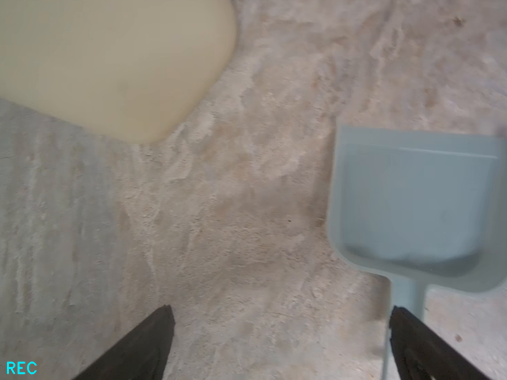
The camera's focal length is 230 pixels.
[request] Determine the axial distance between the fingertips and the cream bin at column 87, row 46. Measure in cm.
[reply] ~11.6cm.
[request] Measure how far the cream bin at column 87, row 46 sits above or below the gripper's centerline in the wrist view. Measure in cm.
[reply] 9.7cm up.
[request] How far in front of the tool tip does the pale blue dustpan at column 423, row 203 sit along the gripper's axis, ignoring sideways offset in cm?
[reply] ~9.2cm.
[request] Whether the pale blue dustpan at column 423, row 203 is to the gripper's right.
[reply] Yes.
